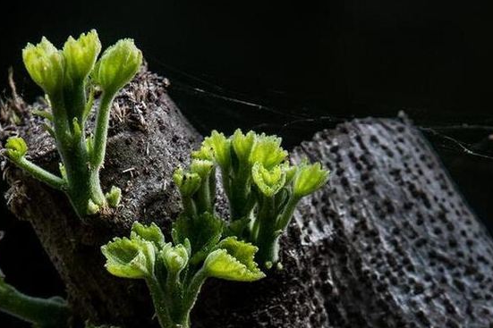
depth reading for the pale green leaf tip near (45,65) = 222 millimeters
the green sprout near (74,113) observed depth = 229 millimeters
est. distance the pale green leaf tip near (45,65) to the plant stem near (75,162) = 19 millimeters
point-to-point distance the green sprout near (74,113)–point (355,278) = 75 millimeters
sensor-to-plant stem near (75,162) distance = 233 millimeters
point (355,278) depth (from camera) = 278 millimeters
Euclidean distance point (250,206) to point (435,206) = 67 millimeters
